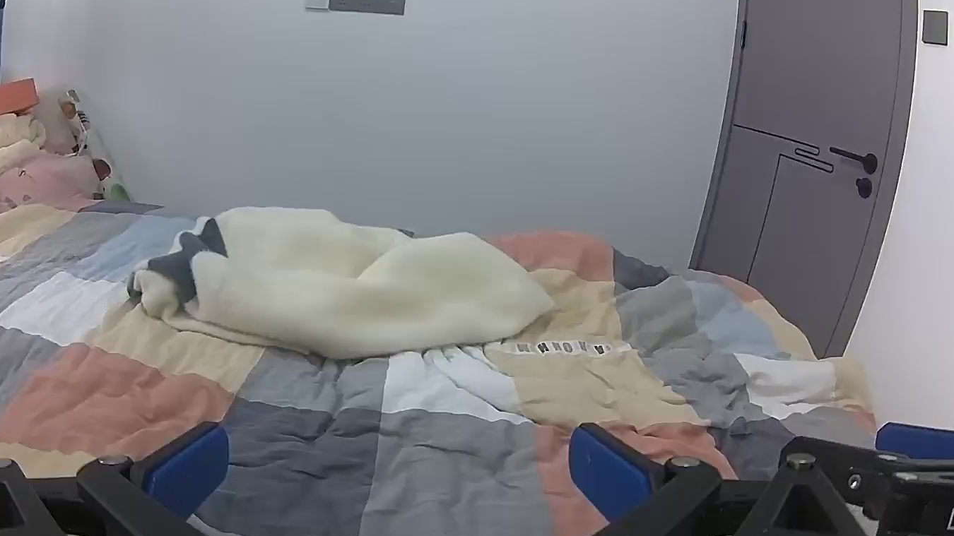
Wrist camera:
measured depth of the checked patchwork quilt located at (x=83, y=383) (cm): 47.2
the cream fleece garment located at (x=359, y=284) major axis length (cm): 50.9
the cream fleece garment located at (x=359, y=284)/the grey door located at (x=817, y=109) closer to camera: cream fleece garment
